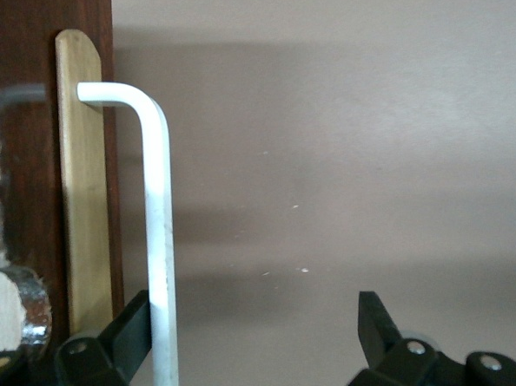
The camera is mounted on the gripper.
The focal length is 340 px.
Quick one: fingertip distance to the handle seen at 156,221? 6.9 centimetres
